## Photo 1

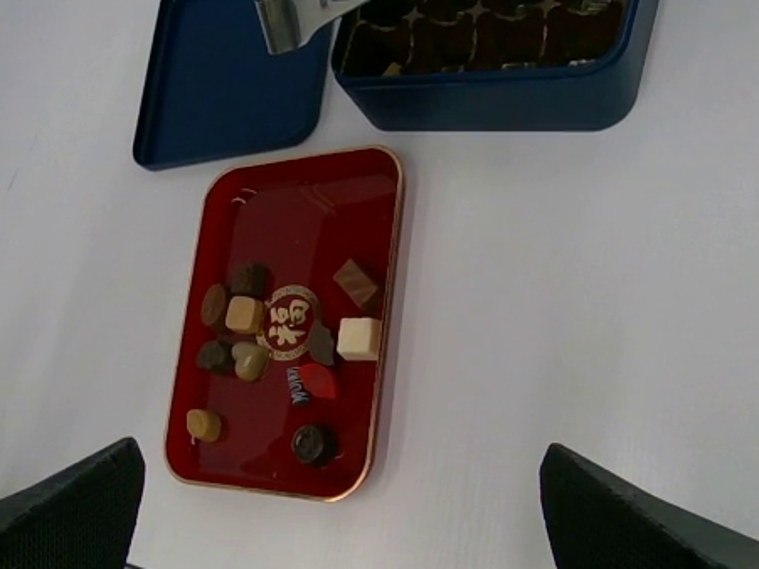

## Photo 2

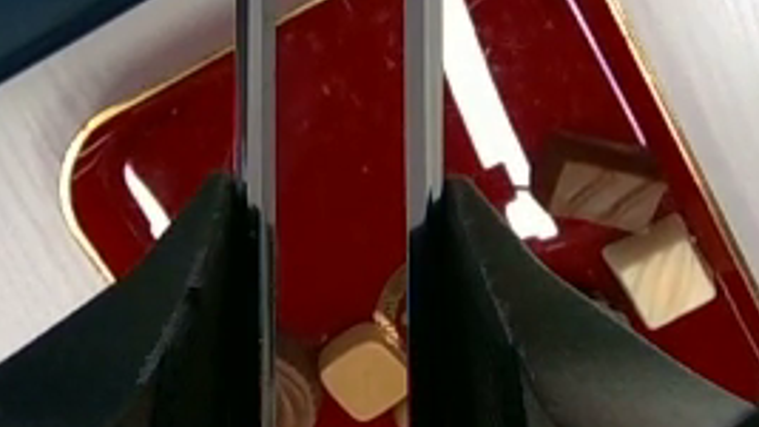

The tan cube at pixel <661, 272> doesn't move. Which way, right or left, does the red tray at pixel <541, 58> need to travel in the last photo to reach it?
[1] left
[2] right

2

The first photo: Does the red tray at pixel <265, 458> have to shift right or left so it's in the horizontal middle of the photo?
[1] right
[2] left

1

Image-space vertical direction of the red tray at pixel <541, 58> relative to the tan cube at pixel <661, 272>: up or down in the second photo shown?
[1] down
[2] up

2

